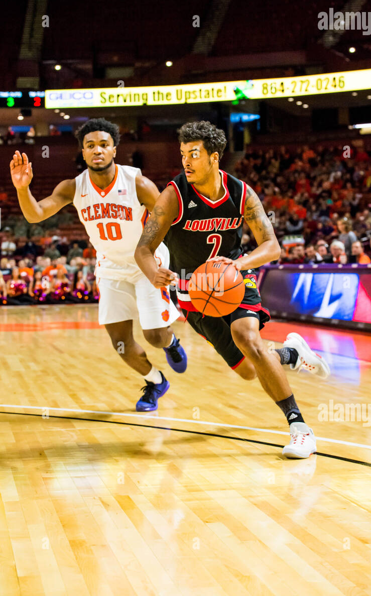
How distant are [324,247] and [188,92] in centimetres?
1132

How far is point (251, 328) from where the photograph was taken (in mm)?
3907

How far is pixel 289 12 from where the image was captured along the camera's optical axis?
25.1 metres

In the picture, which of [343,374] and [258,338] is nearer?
[258,338]

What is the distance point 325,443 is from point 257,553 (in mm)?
1743

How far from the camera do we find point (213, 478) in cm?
349

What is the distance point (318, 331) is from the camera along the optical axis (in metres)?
10.4

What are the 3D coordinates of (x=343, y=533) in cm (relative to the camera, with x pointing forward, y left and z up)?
(269, -61, -90)

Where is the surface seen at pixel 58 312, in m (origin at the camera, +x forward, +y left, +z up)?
(15.97, 2.86, -0.32)

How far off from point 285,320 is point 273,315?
0.58 m

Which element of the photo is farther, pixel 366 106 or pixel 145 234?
pixel 366 106

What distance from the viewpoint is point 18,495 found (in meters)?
3.25

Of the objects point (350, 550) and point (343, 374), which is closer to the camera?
point (350, 550)

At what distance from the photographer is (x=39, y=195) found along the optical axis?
2516 cm

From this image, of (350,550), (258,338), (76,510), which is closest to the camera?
(350,550)

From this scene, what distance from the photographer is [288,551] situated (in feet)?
8.26

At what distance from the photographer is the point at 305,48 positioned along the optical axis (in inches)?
914

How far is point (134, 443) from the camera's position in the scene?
167 inches

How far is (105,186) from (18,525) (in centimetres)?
287

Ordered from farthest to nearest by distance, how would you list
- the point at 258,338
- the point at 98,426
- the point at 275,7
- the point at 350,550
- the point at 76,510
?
the point at 275,7 > the point at 98,426 > the point at 258,338 > the point at 76,510 > the point at 350,550

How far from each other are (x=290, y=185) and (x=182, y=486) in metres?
20.2

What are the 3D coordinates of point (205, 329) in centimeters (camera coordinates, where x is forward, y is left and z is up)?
(428, -12, -19)

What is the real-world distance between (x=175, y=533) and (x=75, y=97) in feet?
72.8
